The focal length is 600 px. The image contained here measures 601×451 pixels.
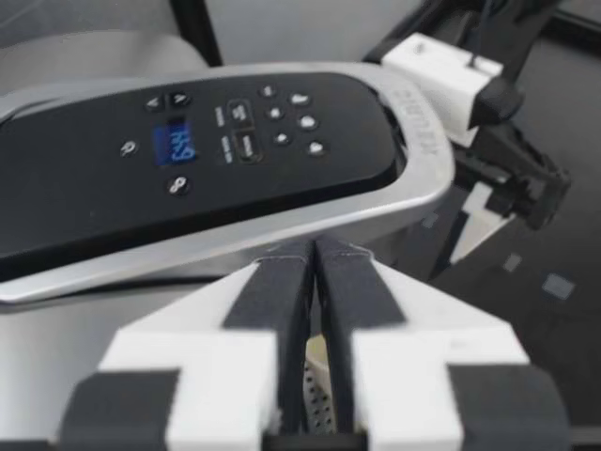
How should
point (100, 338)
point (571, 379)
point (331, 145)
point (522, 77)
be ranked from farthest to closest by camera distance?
point (522, 77) > point (571, 379) > point (331, 145) > point (100, 338)

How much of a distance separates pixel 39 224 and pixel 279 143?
0.330 ft

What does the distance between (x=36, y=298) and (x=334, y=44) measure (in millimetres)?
471

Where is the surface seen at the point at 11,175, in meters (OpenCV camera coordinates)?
(-0.129, -0.020, 0.250)

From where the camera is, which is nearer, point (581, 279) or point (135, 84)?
point (135, 84)

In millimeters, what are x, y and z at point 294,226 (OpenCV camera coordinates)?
(-10, 2, 237)

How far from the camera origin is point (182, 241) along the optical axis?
231 millimetres

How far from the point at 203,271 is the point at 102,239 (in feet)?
0.131

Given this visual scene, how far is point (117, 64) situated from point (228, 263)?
14.1cm

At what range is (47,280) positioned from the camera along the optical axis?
0.225 m

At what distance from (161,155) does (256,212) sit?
4.8cm

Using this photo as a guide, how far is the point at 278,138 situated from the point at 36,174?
0.102m

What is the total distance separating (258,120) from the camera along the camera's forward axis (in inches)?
10.37

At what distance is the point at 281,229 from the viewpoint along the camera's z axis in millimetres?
236

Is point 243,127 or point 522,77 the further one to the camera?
point 522,77

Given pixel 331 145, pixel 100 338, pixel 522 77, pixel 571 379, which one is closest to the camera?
pixel 100 338

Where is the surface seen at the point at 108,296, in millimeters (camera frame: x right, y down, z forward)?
(-79, 28, 225)

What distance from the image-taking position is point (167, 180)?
24.3 cm

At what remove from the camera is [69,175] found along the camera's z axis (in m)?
0.247

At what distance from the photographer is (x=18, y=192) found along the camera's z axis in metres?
0.244

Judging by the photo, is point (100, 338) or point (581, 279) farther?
point (581, 279)

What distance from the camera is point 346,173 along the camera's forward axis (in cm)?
24.9

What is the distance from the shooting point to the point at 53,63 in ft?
1.015
